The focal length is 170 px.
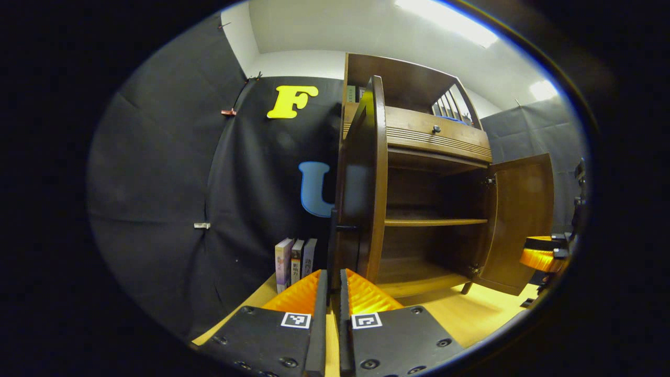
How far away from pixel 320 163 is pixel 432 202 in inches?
26.07

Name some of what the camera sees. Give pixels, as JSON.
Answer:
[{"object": "wooden floor", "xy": [471, 314]}]

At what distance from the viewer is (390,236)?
828 millimetres

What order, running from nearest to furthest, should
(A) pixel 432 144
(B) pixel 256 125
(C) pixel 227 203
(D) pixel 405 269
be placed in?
1. (A) pixel 432 144
2. (D) pixel 405 269
3. (C) pixel 227 203
4. (B) pixel 256 125

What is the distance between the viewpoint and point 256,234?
0.817 metres

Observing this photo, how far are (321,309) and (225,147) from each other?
3.280 ft

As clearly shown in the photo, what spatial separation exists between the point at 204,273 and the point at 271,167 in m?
0.773

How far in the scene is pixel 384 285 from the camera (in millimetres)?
561

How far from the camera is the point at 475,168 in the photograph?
475 mm

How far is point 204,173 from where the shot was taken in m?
0.670

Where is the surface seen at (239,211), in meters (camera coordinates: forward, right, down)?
(0.800, -0.496, 0.127)

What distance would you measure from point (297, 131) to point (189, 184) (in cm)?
66.3

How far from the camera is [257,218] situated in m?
0.824

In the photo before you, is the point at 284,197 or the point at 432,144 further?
the point at 284,197

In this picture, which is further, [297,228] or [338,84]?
[338,84]

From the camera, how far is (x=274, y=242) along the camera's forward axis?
830mm

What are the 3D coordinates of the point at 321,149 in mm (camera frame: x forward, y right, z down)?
(902, -58, -259)

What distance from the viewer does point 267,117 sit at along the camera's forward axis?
87.5 centimetres
